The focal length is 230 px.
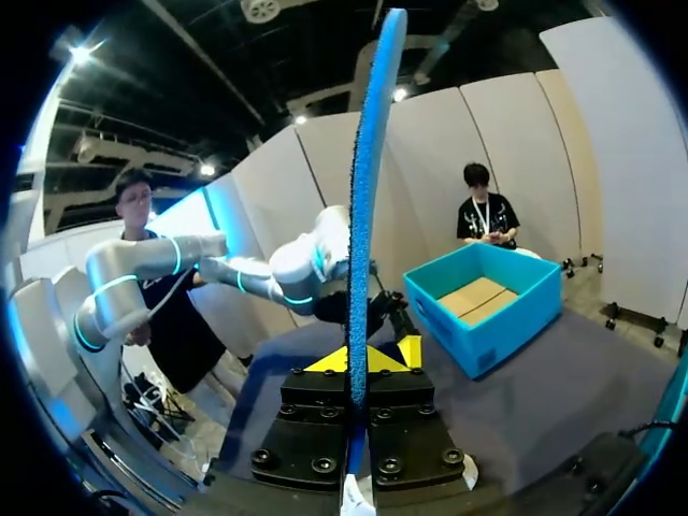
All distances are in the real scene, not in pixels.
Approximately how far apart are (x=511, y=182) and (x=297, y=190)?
1776 mm

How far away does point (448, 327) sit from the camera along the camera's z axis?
17.16 inches

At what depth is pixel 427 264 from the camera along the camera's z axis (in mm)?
702

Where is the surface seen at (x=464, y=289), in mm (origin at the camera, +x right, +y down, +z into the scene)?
(365, 87, 718)

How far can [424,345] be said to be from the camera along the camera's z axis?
56.0 centimetres

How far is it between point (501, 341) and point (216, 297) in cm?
228.0

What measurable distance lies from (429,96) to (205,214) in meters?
2.169

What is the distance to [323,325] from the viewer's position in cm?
88.5

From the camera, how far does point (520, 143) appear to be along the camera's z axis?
1.347 meters

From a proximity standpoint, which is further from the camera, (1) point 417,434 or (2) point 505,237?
(2) point 505,237

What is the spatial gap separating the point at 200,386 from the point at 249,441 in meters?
0.775

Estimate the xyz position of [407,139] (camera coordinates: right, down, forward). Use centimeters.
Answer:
(40.9, -104.5, 165.6)

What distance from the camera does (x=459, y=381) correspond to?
40.0 centimetres

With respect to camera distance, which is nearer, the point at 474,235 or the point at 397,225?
the point at 474,235

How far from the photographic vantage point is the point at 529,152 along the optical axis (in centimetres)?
134.0

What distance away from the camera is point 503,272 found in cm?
60.3

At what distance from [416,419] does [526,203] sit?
215.4 cm

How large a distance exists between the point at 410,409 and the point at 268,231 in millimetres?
1951

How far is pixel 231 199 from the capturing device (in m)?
1.773

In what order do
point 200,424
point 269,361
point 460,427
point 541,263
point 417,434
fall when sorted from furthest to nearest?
point 200,424
point 269,361
point 541,263
point 460,427
point 417,434

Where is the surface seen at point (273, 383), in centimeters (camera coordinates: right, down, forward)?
(-27.0, 37.6, 61.1)

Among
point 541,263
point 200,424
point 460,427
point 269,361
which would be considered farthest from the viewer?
point 200,424

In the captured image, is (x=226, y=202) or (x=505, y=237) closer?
(x=505, y=237)
